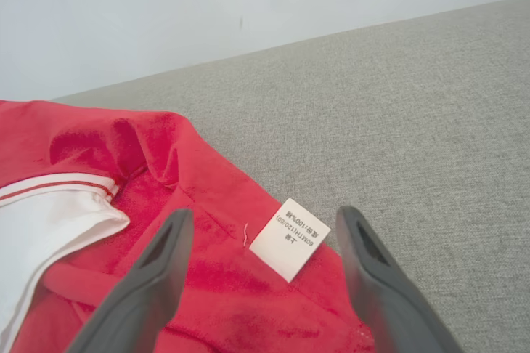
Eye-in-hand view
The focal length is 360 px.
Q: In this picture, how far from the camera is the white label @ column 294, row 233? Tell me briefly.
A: The white label @ column 294, row 233 appears at a camera distance of 171 millimetres.
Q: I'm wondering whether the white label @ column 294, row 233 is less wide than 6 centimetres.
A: yep
